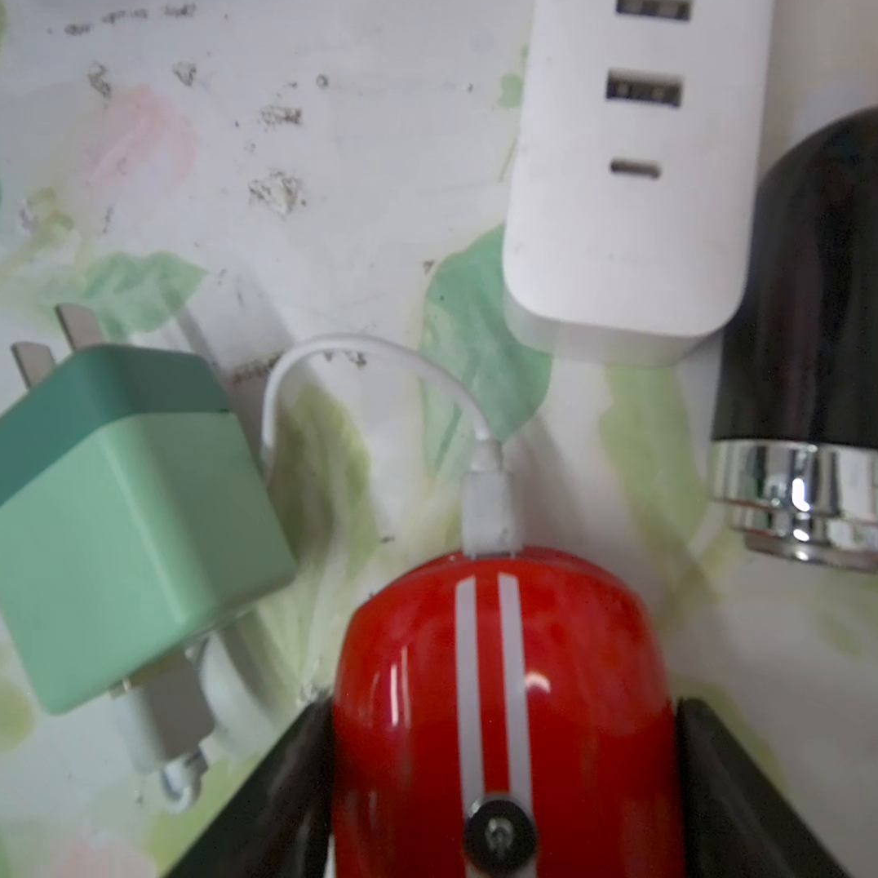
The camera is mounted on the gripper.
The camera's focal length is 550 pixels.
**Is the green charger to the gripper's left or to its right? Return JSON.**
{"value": "left"}

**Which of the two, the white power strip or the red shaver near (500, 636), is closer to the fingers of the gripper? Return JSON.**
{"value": "red shaver"}

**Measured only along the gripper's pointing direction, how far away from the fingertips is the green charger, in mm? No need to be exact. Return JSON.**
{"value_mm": 10}

